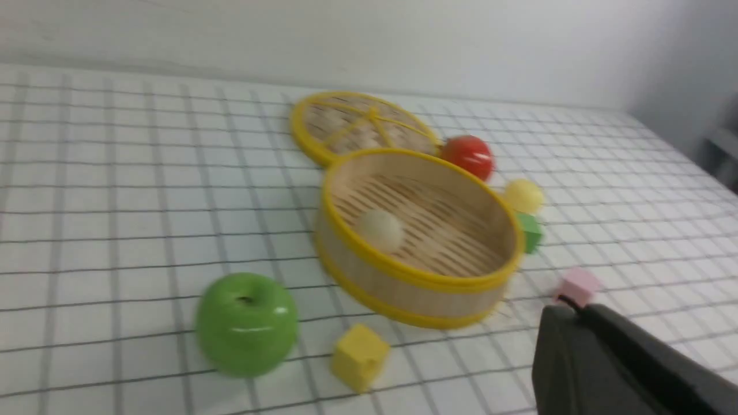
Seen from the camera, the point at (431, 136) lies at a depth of 75.7 centimetres.
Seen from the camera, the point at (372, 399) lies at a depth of 42.7 centimetres.
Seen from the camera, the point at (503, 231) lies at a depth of 58.7 centimetres.
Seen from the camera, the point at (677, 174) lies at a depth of 95.0 centimetres.
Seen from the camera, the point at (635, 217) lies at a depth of 78.4 centimetres.
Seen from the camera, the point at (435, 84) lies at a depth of 93.0 centimetres.
